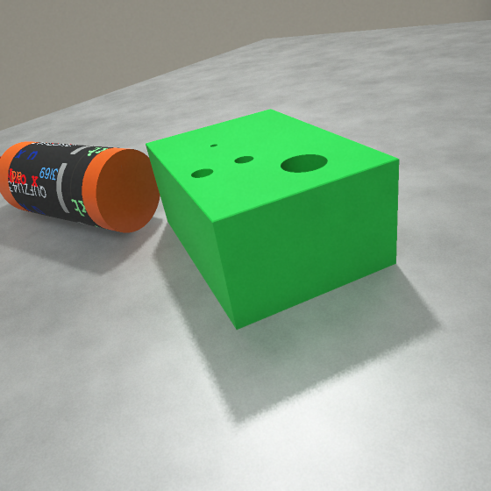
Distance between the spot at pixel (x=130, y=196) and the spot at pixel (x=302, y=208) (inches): 6.4
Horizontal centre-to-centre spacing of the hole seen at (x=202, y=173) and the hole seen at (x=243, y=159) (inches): 1.0
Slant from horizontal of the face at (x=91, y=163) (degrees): 28
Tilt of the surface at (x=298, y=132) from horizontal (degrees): 0
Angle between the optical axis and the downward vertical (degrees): 59
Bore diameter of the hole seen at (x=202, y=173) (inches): 0.5
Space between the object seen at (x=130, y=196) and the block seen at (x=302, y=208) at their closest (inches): 0.5
